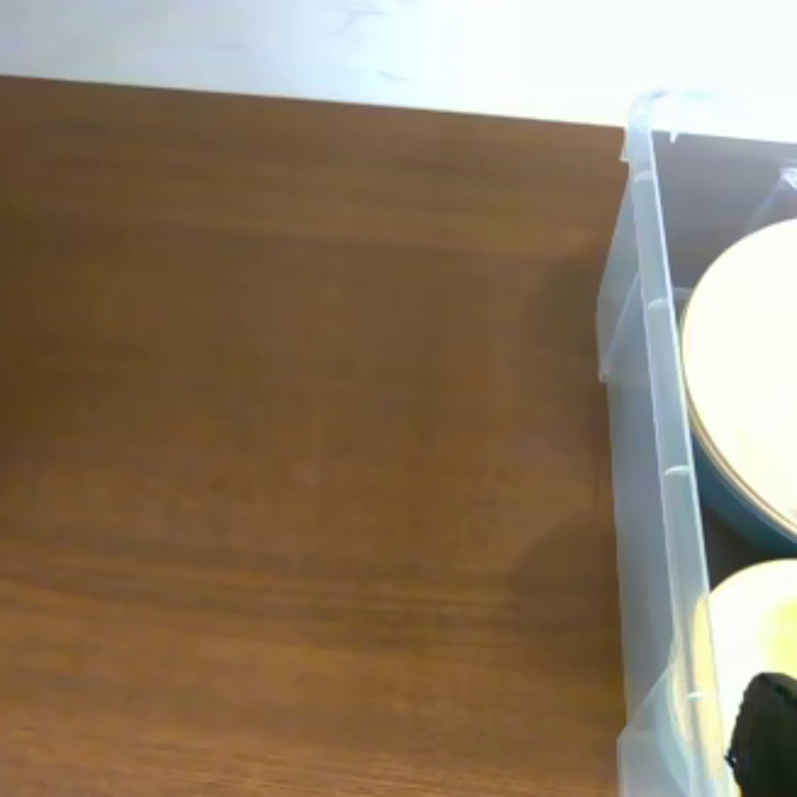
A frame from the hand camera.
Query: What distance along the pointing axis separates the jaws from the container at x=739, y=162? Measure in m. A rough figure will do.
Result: 0.36 meters.
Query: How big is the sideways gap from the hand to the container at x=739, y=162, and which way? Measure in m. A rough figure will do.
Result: Right: 0.19 meters.
